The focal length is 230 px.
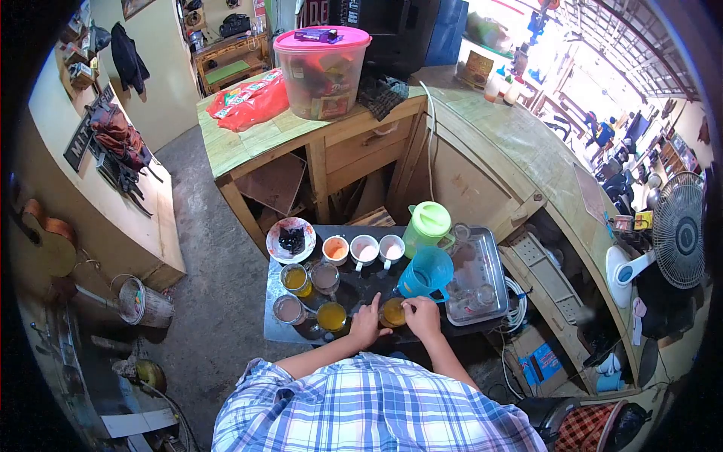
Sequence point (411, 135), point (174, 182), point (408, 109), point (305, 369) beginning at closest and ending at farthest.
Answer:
point (305, 369)
point (408, 109)
point (411, 135)
point (174, 182)

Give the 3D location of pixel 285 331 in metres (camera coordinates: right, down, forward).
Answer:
(-0.246, 0.338, 0.618)

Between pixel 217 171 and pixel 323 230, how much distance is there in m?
0.40

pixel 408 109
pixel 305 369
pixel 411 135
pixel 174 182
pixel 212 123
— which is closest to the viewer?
pixel 305 369

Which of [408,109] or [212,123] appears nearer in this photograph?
[212,123]

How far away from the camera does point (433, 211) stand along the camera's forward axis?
617mm

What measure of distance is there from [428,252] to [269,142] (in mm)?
516

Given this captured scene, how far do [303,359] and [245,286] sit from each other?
1.21m

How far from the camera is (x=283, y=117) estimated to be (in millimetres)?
632

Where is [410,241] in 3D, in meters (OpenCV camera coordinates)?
(0.131, 0.063, 0.684)

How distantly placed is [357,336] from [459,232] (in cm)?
44.6

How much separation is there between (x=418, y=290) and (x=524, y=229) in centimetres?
56.0

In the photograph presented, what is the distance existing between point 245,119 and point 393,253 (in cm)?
62.8

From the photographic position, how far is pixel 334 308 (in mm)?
654

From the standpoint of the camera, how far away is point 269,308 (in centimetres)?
64.2

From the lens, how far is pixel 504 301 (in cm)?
70.9

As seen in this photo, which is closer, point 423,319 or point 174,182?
point 423,319

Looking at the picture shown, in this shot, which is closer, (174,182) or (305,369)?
(305,369)

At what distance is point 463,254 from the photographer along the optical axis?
79.3cm

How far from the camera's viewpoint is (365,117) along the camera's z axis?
27.81 inches

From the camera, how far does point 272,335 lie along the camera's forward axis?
23.97 inches

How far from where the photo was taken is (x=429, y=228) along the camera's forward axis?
0.60 meters

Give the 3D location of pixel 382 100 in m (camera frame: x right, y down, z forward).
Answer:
(0.054, -0.405, 0.713)
